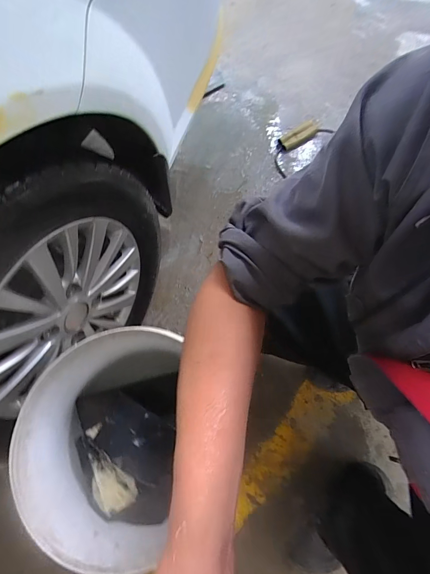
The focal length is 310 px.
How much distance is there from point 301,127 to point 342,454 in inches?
40.76

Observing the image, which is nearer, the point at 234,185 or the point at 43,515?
the point at 43,515

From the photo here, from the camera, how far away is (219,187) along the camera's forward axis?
1.054 meters

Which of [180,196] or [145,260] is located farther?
[180,196]

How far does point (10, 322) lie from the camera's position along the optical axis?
1.506 ft

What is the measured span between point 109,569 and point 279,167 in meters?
1.092

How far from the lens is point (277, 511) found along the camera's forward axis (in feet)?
2.268

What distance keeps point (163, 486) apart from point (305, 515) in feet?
1.231

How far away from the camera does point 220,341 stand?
0.924 ft

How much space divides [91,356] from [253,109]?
110.5 cm

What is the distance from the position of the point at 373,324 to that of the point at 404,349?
46 millimetres

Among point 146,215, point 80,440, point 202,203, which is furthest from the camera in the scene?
point 202,203

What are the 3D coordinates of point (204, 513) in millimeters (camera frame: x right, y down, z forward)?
(-7, 148, 205)

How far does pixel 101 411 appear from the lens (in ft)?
1.882

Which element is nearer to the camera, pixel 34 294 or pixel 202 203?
pixel 34 294

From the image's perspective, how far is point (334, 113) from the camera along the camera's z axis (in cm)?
116.6

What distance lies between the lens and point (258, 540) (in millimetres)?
695

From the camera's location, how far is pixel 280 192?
1.022 feet

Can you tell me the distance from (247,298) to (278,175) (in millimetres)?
878

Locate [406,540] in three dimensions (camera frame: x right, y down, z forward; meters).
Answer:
(0.335, 0.445, 0.549)

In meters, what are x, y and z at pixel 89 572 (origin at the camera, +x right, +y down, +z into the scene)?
(-0.152, 0.343, 0.377)

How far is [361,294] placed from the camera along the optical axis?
12.10 inches

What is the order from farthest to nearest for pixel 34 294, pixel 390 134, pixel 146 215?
pixel 146 215, pixel 34 294, pixel 390 134
